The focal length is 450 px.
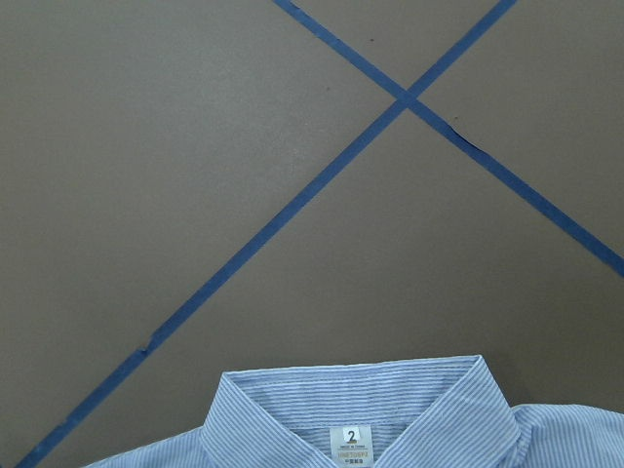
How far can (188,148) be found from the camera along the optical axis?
1.164 ft

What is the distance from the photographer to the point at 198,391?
11.72 inches

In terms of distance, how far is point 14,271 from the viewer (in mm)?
342

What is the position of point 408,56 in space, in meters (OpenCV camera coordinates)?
(0.074, -0.138, 0.353)

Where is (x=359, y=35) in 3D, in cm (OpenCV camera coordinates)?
(3.7, -15.9, 36.4)

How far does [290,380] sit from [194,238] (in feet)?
0.40

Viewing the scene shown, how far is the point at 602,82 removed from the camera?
0.32 meters

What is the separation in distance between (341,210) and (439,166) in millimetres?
77

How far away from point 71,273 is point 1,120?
16.6 centimetres

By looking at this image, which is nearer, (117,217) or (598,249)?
(598,249)

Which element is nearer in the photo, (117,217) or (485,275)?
(485,275)

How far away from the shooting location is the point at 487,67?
340 millimetres

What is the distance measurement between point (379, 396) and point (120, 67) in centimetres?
33.8

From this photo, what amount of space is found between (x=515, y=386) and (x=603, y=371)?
5.3 cm

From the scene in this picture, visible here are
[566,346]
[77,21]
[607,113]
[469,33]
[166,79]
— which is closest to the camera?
[566,346]

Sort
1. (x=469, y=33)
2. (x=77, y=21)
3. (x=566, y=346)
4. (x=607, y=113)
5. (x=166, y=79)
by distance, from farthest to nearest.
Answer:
(x=77, y=21) > (x=166, y=79) > (x=469, y=33) > (x=607, y=113) > (x=566, y=346)

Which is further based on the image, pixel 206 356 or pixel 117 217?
pixel 117 217

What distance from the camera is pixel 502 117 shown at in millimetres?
327

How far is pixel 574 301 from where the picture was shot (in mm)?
285

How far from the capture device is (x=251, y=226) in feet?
1.08

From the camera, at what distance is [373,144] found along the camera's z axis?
1.100 feet

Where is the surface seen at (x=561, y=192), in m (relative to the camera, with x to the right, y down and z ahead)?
(0.168, -0.027, 0.306)

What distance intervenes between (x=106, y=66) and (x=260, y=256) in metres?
0.23
